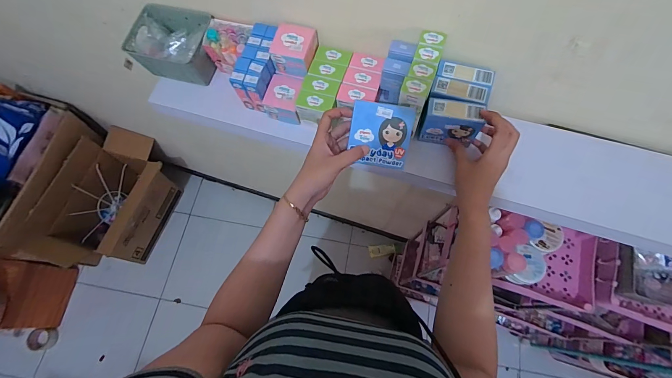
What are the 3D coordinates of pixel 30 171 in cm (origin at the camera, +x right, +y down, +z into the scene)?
(-98.6, -5.8, 104.2)

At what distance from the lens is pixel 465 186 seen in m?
0.48

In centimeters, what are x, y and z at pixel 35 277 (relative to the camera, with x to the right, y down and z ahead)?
(-105.6, 31.0, 113.2)

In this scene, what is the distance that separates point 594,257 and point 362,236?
0.94m

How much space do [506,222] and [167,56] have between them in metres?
0.69

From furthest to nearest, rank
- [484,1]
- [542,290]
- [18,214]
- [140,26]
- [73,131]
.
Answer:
[73,131] → [18,214] → [542,290] → [140,26] → [484,1]

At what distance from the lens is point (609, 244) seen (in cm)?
66.8

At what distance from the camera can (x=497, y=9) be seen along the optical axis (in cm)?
47.6

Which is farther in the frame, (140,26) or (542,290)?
(542,290)

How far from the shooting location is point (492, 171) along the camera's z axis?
18.12 inches

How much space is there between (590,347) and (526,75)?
114.2 cm

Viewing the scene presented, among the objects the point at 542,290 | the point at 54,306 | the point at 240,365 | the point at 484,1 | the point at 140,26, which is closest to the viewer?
the point at 240,365

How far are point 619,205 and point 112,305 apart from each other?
175.0 centimetres

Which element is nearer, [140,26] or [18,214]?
[140,26]

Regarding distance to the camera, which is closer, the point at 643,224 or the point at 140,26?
the point at 140,26

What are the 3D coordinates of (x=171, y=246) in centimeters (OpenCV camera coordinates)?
(-73.6, 25.7, 144.5)

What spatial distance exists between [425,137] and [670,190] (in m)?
0.54

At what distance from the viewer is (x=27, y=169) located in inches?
40.75

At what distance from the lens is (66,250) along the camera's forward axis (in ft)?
3.90

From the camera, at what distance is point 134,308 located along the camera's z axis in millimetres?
1366

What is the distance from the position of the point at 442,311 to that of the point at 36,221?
1285mm

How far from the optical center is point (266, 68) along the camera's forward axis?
0.53 m

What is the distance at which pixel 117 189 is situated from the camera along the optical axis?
1.32 metres
